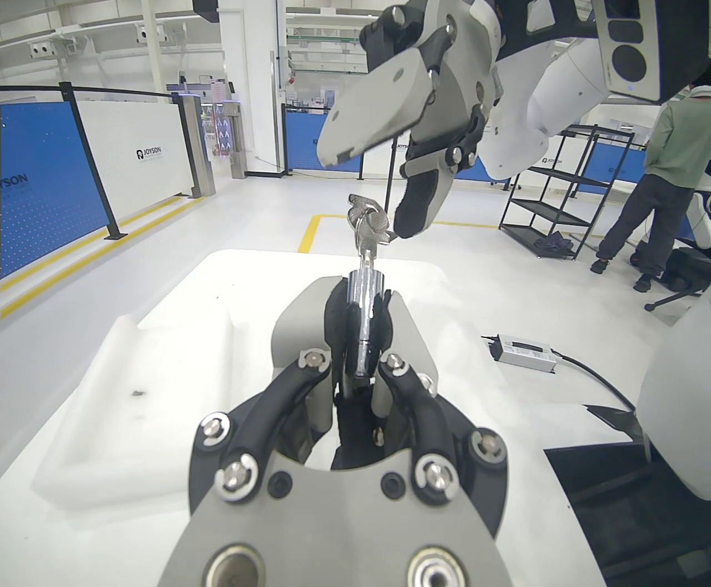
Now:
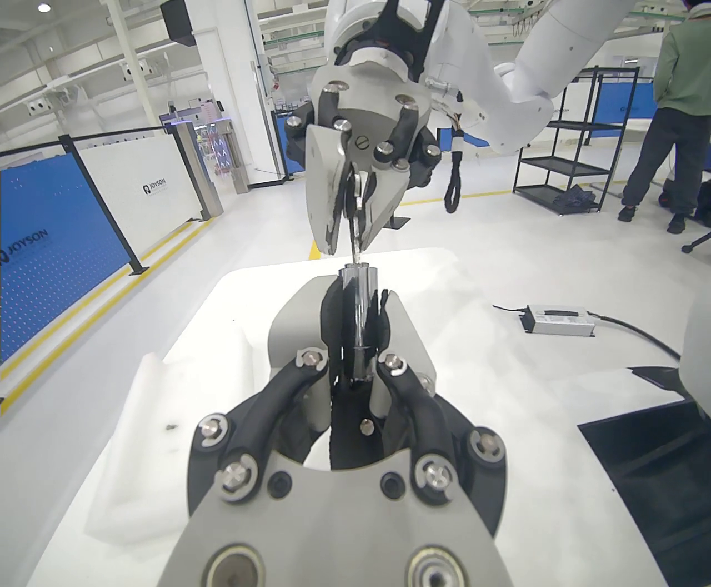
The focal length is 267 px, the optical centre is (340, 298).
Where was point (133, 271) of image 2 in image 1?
[110, 235]
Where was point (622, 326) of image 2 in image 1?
[580, 367]
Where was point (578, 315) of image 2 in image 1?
[542, 351]
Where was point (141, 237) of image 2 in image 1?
[124, 202]
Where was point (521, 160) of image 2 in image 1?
[511, 199]
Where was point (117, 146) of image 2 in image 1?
[117, 105]
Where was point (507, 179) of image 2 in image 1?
[495, 215]
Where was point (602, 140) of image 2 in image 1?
[588, 195]
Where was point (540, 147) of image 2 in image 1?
[530, 191]
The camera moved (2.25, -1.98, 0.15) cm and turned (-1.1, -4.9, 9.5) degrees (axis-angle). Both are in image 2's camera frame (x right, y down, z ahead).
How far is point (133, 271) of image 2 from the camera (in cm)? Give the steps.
Match in image 1: (110, 235)
Lens distortion: too large to triangulate
Depth ≈ 248.2 cm
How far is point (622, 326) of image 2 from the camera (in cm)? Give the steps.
Match in image 1: (580, 367)
Lens distortion: too large to triangulate
Depth ≈ 114.1 cm
